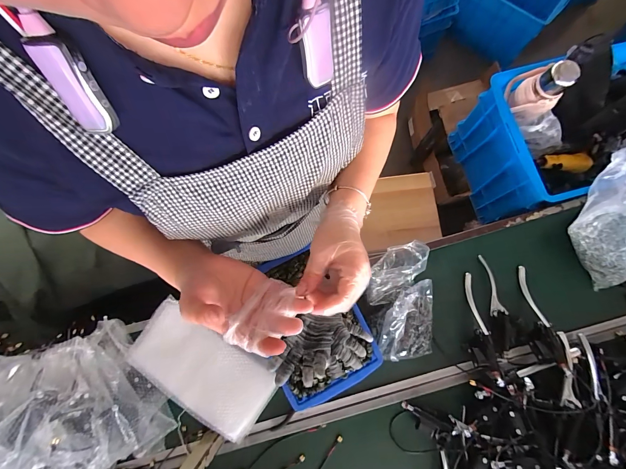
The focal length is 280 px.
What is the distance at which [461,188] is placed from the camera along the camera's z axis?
128.2 centimetres

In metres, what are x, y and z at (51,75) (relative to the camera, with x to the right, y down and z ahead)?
(-0.151, -0.092, 0.163)

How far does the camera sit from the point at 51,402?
53.6 centimetres

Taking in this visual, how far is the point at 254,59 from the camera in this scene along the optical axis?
8.16 inches

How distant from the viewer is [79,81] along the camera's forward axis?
0.537 ft

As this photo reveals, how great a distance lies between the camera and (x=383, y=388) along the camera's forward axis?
66.3cm

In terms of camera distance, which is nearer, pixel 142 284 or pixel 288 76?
pixel 288 76

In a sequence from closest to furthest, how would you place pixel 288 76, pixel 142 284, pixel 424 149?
pixel 288 76 → pixel 142 284 → pixel 424 149

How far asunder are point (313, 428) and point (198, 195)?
1.981 ft

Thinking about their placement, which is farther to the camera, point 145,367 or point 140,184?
point 145,367

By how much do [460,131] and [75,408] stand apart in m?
1.256

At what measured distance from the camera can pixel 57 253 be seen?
32.51 inches

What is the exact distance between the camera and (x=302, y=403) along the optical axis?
0.573m

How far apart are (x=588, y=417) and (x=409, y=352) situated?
34.1 centimetres

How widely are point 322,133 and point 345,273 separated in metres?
0.141

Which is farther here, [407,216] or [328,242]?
[407,216]

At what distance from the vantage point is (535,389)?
58.7 centimetres

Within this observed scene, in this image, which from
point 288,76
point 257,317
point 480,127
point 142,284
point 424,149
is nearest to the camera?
point 288,76

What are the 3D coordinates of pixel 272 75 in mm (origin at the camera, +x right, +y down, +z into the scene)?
(-32, -126, 222)

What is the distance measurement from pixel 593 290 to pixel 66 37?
0.999m

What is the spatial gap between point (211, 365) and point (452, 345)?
1.810 feet

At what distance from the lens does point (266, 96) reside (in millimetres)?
231

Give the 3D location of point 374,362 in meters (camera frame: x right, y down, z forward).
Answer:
(0.128, 0.263, 0.579)
